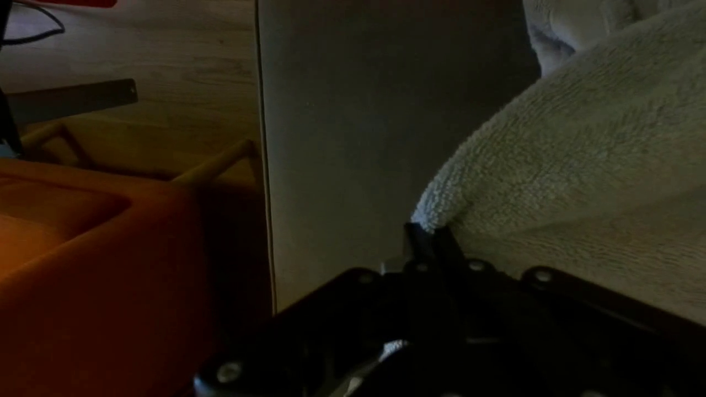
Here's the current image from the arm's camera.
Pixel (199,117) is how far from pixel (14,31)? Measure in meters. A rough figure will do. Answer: 0.55
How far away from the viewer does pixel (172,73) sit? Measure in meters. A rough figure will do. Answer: 0.95
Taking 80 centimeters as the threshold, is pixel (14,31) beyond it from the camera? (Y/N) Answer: Y.
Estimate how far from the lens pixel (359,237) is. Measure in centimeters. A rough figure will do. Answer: 41
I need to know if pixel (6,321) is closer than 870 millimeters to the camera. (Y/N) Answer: Y.
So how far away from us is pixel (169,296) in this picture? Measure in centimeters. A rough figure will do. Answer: 88
